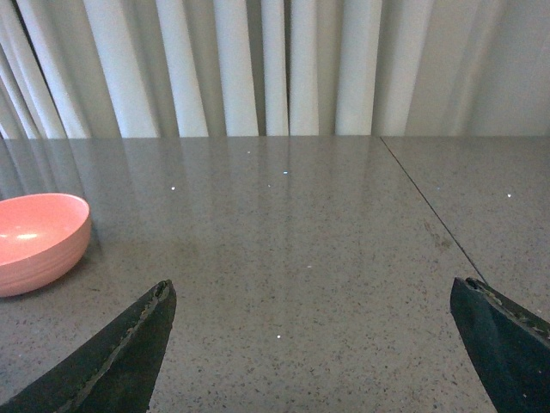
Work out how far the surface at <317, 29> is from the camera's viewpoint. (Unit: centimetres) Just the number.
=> 62.4
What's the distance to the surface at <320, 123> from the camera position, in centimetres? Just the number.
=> 73.3
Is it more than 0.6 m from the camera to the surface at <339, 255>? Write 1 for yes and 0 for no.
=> 0
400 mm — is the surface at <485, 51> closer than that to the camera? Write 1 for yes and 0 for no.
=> 0
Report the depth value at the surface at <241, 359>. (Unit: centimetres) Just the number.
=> 25.8
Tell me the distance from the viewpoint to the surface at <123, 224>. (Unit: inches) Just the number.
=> 16.8
